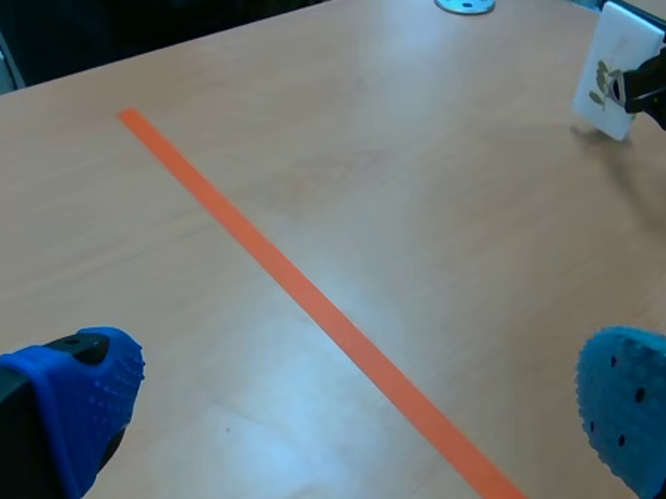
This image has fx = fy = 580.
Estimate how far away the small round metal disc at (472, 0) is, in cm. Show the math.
Physical size ≈ 6.8 cm
Opposite edges: (435, 0), (495, 0)
Apparent size = 495 − 435 = 60 px
Distance from the camera = focal length × physical size / apparent size = 580 × 6.8 / 60 = 65.7 cm
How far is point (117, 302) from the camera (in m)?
0.39
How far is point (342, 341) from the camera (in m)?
0.37
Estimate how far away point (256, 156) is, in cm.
48.2
